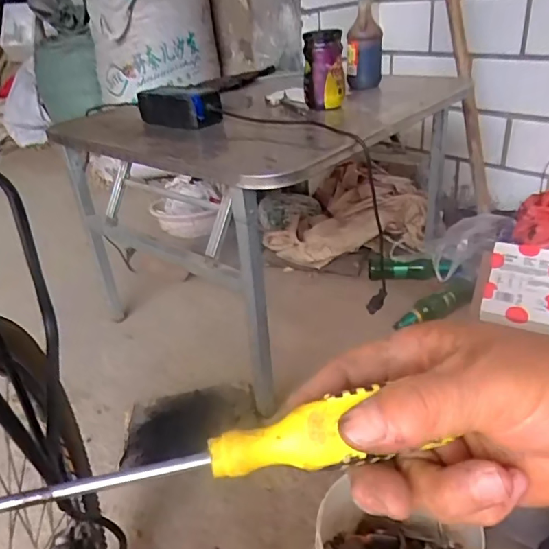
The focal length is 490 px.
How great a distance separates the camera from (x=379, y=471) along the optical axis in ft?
0.622

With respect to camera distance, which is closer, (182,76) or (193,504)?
(193,504)

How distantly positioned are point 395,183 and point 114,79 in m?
1.178

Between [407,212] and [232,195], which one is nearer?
[232,195]

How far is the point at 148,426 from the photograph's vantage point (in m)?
1.042

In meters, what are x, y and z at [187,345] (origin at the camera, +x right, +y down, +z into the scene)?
(-0.221, 0.181, 1.260)

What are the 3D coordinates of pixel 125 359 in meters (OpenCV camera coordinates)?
(-0.377, 0.214, 1.247)

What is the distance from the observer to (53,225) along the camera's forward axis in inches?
78.74

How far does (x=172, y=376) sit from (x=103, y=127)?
23.57 inches

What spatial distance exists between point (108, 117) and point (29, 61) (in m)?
1.761

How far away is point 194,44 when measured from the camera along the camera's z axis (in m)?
1.793

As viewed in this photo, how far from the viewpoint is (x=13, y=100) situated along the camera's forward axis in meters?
2.486

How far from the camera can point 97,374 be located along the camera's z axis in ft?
3.946

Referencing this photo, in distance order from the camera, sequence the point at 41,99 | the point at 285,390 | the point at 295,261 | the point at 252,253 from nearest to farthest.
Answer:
the point at 252,253, the point at 285,390, the point at 295,261, the point at 41,99

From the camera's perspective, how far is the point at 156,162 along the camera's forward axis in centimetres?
87.9

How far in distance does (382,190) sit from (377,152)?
0.600 ft

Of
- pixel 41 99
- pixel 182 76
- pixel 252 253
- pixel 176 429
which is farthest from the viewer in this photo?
pixel 41 99

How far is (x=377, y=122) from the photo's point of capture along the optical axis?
0.919m

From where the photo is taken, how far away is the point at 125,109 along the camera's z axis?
105.4 cm

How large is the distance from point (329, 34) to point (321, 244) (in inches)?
29.09

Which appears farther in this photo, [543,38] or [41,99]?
[41,99]

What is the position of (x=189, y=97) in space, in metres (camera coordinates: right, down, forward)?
(-0.164, -0.339, 0.949)

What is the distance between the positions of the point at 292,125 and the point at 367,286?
659mm
